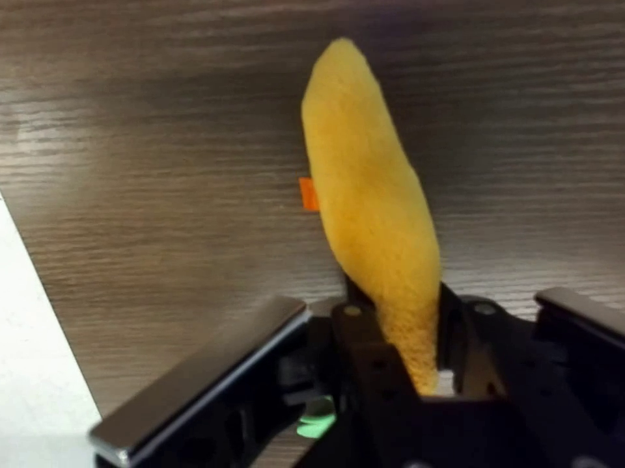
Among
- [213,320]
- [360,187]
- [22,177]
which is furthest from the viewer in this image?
[213,320]

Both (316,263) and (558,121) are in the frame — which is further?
(316,263)

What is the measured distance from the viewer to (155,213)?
175mm

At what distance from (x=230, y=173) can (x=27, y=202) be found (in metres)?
0.078

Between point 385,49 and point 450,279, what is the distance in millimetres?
88

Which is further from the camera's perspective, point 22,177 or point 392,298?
point 22,177

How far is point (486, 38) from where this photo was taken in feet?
0.446

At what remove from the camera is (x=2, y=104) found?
6.15 inches

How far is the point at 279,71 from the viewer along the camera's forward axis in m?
0.145

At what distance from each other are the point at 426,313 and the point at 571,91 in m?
0.081

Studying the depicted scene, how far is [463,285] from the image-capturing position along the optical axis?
182 millimetres

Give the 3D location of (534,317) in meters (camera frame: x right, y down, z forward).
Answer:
(0.087, 0.033, 0.188)

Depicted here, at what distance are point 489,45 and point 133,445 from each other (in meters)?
0.133

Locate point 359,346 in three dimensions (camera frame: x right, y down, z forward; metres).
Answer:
(0.010, 0.025, 0.108)

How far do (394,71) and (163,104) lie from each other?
73 millimetres

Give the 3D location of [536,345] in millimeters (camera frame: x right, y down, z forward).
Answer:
(53, 26, 112)

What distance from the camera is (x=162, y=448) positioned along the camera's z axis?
8.0 cm

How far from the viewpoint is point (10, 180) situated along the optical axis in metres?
0.171

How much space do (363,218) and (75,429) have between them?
5.240ft

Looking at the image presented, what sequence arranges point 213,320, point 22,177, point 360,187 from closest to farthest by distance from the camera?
point 360,187 → point 22,177 → point 213,320

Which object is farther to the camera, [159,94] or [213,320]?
[213,320]

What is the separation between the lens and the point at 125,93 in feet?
0.497

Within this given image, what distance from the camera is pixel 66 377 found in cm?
132.6
